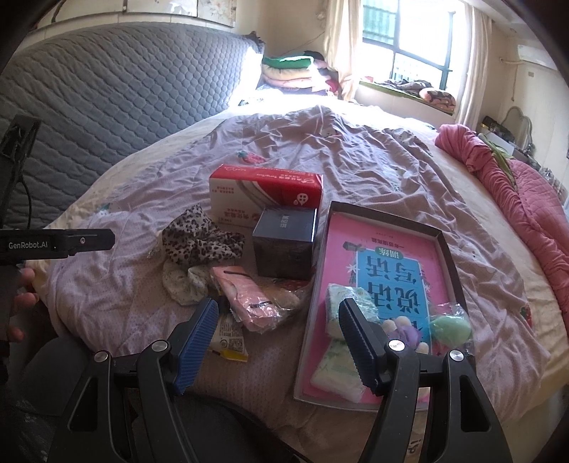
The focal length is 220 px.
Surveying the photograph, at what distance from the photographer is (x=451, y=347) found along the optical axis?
18.2 centimetres

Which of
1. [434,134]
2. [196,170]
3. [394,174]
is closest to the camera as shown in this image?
[196,170]

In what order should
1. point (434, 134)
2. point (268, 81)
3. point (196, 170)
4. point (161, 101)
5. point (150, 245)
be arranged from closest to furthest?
point (150, 245) < point (196, 170) < point (161, 101) < point (434, 134) < point (268, 81)

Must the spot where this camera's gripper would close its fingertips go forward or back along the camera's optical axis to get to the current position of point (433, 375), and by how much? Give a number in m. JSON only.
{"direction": "back", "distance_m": 0.072}

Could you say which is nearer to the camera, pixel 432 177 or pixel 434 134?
pixel 432 177

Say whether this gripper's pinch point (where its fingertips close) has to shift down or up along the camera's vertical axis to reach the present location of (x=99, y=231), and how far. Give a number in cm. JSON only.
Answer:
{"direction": "up", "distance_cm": 4.7}

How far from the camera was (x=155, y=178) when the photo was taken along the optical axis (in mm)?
449

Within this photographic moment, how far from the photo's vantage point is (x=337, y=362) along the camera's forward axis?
0.18m

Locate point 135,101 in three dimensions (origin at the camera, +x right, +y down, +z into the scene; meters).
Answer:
(-0.503, -0.494, 0.516)

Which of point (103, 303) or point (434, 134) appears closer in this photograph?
point (103, 303)

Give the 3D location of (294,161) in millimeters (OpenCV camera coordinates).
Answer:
(37, -207, 526)

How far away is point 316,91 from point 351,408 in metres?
2.04

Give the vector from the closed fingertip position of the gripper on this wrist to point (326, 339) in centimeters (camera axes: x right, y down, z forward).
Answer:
(4.8, 6.5, 8.5)

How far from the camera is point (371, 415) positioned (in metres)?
0.16

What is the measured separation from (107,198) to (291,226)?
44.5 cm

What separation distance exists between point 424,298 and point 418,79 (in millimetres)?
3741

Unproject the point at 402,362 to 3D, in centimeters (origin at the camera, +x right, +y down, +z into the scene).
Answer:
(4.4, 4.3, 6.2)

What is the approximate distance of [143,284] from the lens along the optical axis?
0.26m

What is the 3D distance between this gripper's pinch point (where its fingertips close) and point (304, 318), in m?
0.13

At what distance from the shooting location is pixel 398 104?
2102 millimetres

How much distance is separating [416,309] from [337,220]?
19.0 centimetres

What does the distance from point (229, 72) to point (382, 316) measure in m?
1.45

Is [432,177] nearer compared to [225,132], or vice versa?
[432,177]

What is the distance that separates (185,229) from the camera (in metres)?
0.26

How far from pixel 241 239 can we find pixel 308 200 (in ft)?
0.36

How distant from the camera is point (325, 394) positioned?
170 mm

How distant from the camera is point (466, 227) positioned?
1.263 ft
